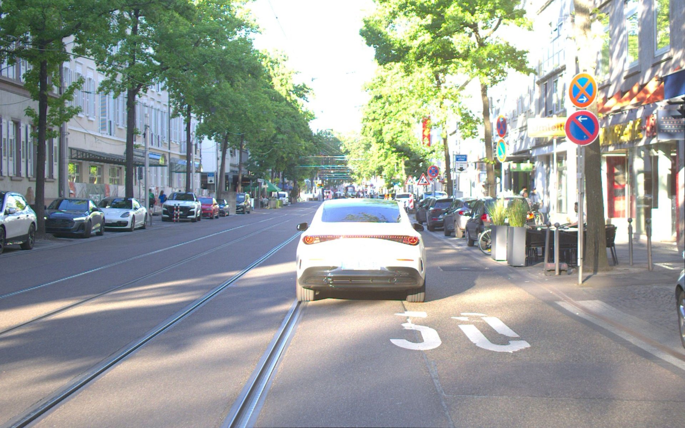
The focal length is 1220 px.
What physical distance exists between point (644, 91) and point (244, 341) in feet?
83.3

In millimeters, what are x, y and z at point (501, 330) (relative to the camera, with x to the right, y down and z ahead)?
(1802, 1349, 13703)

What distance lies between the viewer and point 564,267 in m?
22.8

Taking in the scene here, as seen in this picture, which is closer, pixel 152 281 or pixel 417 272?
pixel 417 272

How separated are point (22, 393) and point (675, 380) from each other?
5.29m

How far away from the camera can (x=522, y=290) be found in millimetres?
19335

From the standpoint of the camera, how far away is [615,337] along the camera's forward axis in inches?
524

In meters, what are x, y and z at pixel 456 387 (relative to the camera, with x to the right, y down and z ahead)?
(0.92, 1.40, 9.67)

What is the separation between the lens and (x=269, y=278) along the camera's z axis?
21428mm

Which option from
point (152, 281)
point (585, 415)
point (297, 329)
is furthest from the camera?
point (152, 281)

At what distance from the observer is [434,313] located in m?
15.6

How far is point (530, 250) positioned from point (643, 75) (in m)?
13.3

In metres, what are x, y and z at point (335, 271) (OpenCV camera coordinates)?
(-0.06, 0.81, 16.02)

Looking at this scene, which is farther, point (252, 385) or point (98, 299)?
point (98, 299)

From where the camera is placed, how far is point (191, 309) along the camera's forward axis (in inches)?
638

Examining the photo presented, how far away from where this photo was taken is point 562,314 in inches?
617

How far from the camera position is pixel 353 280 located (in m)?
16.0

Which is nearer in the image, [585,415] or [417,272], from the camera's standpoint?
[585,415]

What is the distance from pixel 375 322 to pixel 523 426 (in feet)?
20.6

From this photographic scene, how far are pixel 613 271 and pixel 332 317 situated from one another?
8.64 metres

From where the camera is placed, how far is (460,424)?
8117 mm

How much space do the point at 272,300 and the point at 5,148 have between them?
3481 centimetres

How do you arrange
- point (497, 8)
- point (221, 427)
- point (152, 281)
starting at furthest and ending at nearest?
point (497, 8), point (152, 281), point (221, 427)
